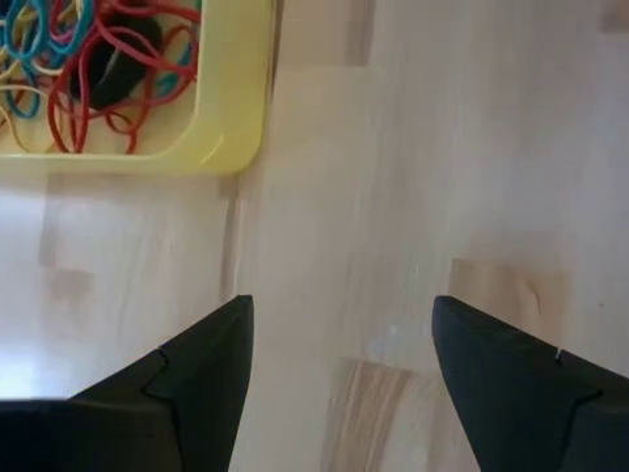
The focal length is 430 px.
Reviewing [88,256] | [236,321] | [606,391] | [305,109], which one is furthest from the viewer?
[88,256]

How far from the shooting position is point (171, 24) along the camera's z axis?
0.208m

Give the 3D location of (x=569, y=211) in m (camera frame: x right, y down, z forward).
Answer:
(0.098, -0.009, 0.164)

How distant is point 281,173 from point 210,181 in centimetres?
3.6

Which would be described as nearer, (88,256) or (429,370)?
(429,370)

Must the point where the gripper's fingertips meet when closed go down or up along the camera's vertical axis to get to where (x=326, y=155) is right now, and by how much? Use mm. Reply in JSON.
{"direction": "up", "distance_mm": 56}

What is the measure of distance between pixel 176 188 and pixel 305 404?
0.119 meters

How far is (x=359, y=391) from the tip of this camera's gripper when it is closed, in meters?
0.086

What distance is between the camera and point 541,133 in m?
0.167

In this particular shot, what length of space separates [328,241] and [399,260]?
1.24 inches

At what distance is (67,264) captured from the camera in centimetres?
22.2

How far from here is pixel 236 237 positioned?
198 millimetres

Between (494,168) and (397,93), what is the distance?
2.01 inches

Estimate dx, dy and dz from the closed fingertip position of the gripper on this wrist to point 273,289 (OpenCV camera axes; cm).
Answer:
(-2.7, 0.4, 8.3)

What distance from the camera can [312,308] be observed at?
188mm

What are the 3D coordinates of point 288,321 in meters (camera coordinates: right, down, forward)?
(-0.012, 0.039, 0.190)

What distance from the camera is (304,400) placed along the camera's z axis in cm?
18.7

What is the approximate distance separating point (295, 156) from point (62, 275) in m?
0.142

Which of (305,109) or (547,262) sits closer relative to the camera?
(547,262)

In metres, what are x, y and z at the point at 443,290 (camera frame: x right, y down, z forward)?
(0.053, 0.022, 0.174)

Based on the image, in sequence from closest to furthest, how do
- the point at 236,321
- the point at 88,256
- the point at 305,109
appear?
the point at 236,321 < the point at 305,109 < the point at 88,256

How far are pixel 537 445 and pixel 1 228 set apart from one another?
27.3 cm

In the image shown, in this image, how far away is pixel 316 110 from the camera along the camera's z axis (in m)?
0.191

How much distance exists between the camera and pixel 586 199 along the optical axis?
0.162 metres

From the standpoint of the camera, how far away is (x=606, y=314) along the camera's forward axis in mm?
159

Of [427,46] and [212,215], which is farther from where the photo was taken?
[212,215]

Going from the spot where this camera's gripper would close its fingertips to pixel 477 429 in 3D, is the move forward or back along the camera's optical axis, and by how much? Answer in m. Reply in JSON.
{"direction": "back", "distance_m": 0.025}
